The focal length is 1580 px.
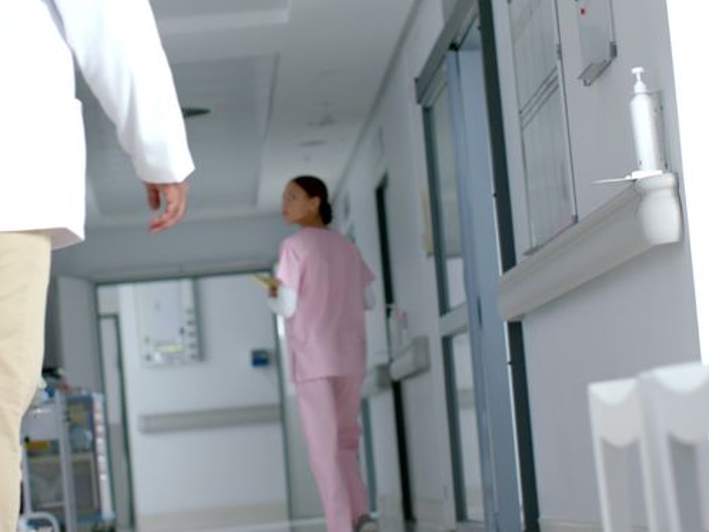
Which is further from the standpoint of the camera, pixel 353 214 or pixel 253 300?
pixel 253 300

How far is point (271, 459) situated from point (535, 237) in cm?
1116

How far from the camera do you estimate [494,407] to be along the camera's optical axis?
6.35 metres

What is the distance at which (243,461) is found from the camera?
16.1 meters

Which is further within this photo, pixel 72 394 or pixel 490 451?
pixel 72 394

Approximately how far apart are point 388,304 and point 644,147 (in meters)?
7.02

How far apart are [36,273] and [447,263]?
5.64 metres

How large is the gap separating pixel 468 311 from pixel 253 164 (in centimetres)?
547

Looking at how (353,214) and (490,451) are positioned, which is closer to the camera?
(490,451)

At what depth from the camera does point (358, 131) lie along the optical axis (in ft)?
35.9

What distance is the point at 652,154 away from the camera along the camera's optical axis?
3753 millimetres

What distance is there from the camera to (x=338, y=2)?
7576mm

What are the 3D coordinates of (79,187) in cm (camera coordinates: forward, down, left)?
(219, -11, 38)

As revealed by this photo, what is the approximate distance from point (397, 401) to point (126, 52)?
8.39 meters

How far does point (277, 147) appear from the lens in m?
11.1

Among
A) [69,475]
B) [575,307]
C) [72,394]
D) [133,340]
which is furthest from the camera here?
[133,340]

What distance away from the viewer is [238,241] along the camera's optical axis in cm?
1419

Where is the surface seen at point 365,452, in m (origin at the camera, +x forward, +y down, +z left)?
(13.12, 1.55, -0.09)

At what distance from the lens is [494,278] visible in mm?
6425

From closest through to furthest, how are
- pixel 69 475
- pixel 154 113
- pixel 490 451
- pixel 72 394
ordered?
1. pixel 154 113
2. pixel 490 451
3. pixel 69 475
4. pixel 72 394

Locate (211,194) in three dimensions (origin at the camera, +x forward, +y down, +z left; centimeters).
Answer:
(1288, -58, 117)

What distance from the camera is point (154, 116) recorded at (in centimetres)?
221

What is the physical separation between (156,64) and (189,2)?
5.38 m
